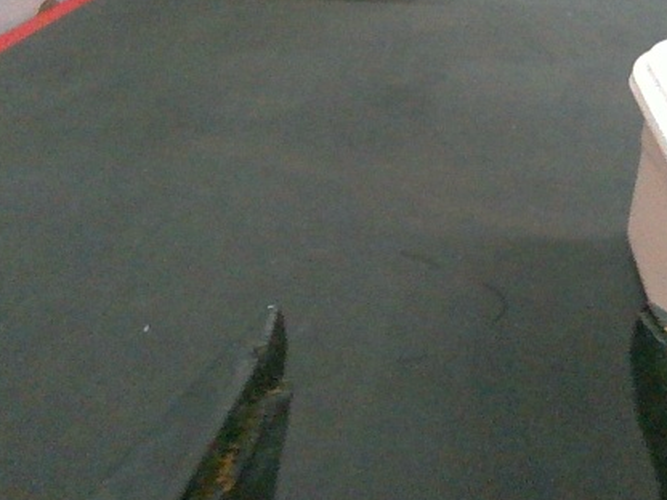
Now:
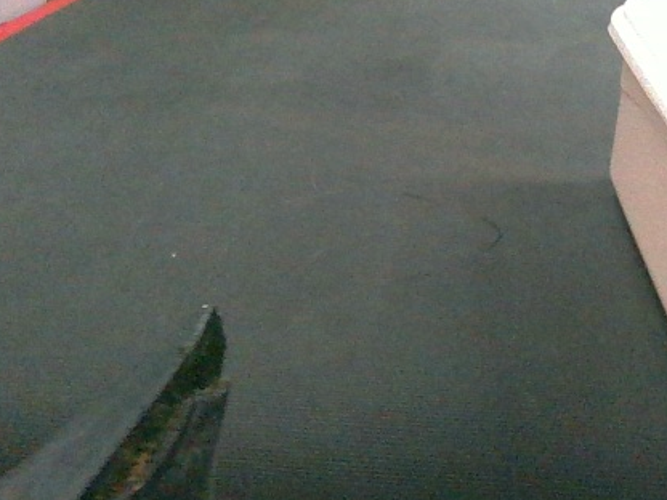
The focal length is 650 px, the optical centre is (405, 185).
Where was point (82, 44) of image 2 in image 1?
[70, 65]
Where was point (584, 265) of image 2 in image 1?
[597, 346]
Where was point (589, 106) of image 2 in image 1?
[604, 142]
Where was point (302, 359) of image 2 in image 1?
[278, 467]
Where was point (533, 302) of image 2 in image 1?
[539, 393]
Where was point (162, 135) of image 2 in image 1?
[145, 176]
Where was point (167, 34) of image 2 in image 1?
[159, 53]
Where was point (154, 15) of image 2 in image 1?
[148, 31]
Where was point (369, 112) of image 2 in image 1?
[368, 150]
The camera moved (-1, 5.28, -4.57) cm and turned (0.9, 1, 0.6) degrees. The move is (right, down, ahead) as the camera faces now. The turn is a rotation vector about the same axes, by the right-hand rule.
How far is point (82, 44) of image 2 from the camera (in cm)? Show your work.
In image 1: (70, 65)
Lens distortion: small
Without the rotation = (70, 65) rotated by (-0.9, -1, -0.6) degrees = (55, 78)
Disparity in y = 78 - 44 = 34 px
Pixels from centre = 78 - 185 = -107 px
Depth = (focal length × move down - pixels from centre × move ahead) / disparity = (650 × 5.28 - (-107) × (-4.57)) / 34 = (3432 - 488.99) / 34 = 2943.01 / 34 = 86.6 cm
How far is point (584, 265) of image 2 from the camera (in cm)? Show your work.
In image 1: (597, 346)
Lens distortion: small
Without the rotation = (597, 346) rotated by (-0.9, -1, -0.6) degrees = (587, 354)
Disparity in y = 354 - 265 = 89 px
Pixels from centre = 354 - 185 = 169 px
Depth = (focal length × move down - pixels from centre × move ahead) / disparity = (650 × 5.28 - 169 × (-4.57)) / 89 = (3432 - (-772.33)) / 89 = 4204.33 / 89 = 47.2 cm
